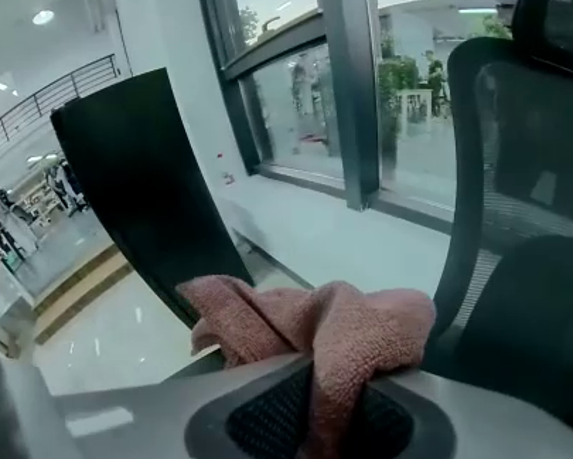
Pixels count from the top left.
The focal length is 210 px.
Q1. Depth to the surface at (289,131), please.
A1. 112.9 centimetres

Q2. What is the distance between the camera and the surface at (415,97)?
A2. 50.3 centimetres

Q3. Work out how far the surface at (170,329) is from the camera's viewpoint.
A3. 110.5 centimetres

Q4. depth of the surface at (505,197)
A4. 18.2 centimetres

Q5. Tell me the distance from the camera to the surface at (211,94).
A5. 117.6 centimetres

